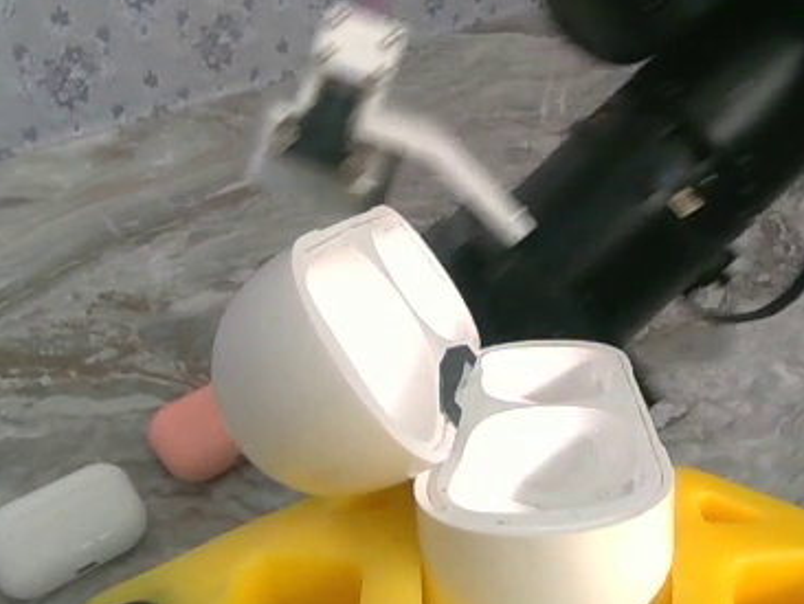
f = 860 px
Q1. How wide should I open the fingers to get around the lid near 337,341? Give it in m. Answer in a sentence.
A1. Side to side, the width of the lid near 337,341 is about 0.025 meters.

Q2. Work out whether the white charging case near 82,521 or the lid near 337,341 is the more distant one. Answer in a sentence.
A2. Checking the white charging case near 82,521 against the lid near 337,341, the farther from the camera turns out to be the white charging case.

